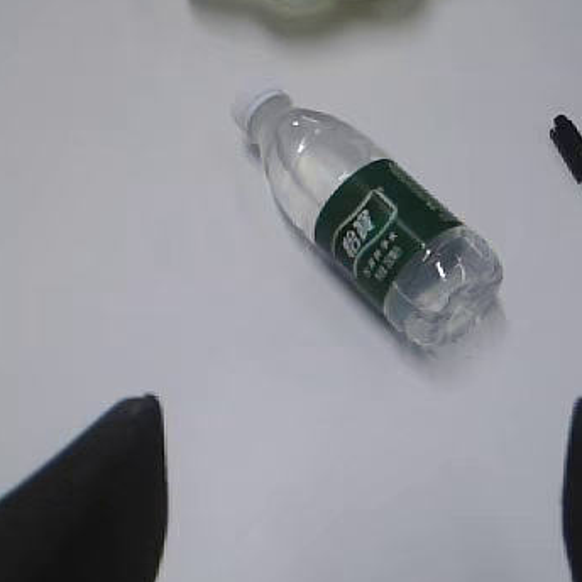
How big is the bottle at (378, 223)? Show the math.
True size: about 17.2 cm
Edge pixels: (250, 95), (476, 321)
Size in the image = sqrt((476 - 250)^2 + (321 - 95)^2) = 320 px
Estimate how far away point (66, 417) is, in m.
0.390
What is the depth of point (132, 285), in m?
0.431
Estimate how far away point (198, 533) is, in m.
0.358
